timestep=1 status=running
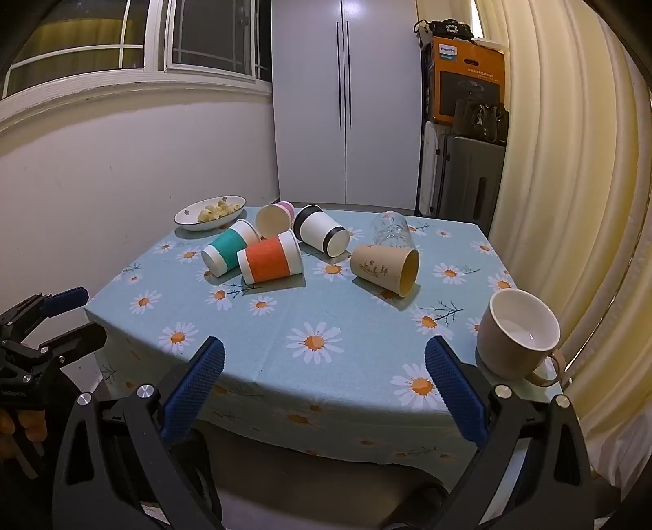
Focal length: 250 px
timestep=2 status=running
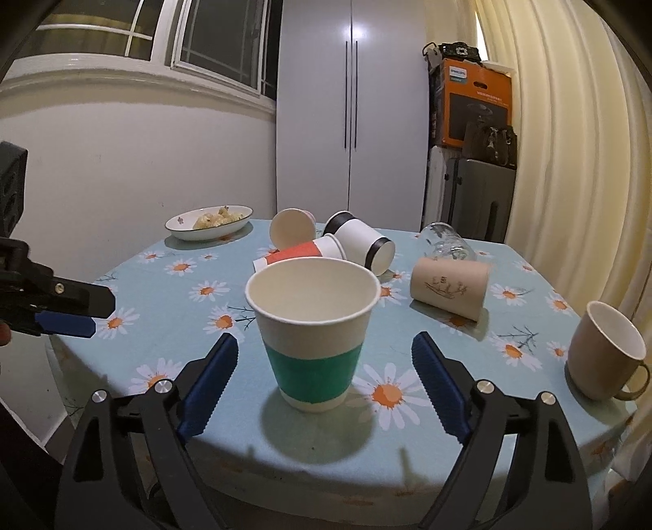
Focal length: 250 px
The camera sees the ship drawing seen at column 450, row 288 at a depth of 9.3 inches.
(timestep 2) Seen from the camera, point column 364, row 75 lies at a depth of 48.0 inches.
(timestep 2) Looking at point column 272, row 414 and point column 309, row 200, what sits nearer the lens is point column 272, row 414.
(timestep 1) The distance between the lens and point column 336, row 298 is 14.0 inches.
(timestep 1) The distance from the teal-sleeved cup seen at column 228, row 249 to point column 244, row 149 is 46.9 inches.
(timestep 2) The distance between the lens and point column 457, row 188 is 41.5 inches.
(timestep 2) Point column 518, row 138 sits 32.7 inches from the camera.
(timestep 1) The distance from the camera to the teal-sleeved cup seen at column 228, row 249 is 15.3 inches.
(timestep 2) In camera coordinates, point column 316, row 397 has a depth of 5.7 inches.
